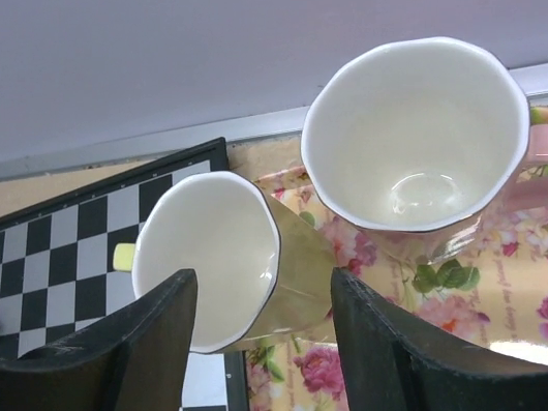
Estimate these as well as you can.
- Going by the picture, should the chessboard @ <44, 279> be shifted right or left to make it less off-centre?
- Right
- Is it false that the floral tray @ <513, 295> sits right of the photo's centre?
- No
